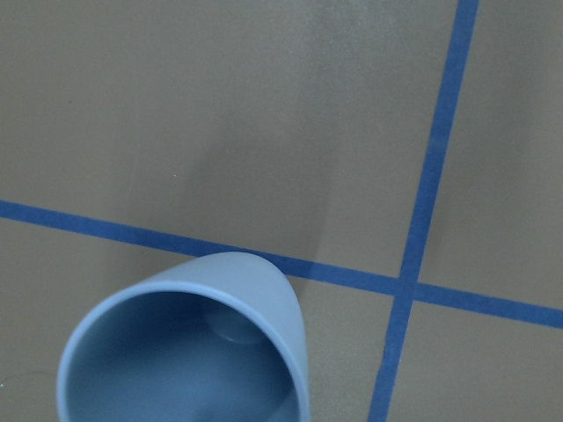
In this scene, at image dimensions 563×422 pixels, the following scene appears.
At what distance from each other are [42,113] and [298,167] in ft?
0.48

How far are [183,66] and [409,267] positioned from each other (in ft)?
0.53

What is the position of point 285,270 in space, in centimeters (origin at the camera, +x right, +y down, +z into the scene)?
(0.2, 3.3, 22.3)

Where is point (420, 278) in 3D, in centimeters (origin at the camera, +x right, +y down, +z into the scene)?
(7.4, 3.7, 21.6)

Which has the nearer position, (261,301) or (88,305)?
(261,301)

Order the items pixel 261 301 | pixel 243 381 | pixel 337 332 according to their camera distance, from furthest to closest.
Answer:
pixel 337 332 > pixel 243 381 > pixel 261 301

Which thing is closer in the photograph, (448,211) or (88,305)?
(448,211)

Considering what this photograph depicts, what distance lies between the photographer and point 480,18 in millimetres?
201

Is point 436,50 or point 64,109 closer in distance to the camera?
point 436,50

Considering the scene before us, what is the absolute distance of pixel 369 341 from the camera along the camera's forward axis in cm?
22.2

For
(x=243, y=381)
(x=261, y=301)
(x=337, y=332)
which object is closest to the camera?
(x=261, y=301)

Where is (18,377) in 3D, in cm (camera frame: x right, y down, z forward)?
(-16.0, 10.2, 24.5)

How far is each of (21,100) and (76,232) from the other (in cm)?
8.0

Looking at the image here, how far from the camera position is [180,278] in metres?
0.13

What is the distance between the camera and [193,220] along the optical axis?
22.5 centimetres

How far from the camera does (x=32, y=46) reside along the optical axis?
0.22 meters

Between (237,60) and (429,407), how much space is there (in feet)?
0.71

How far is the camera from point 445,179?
0.21 m

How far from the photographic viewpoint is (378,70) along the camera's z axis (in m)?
0.21

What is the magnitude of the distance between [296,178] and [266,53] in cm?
6.7

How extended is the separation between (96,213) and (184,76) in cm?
9.1

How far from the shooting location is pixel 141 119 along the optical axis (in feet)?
0.73

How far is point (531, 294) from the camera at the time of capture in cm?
21.2
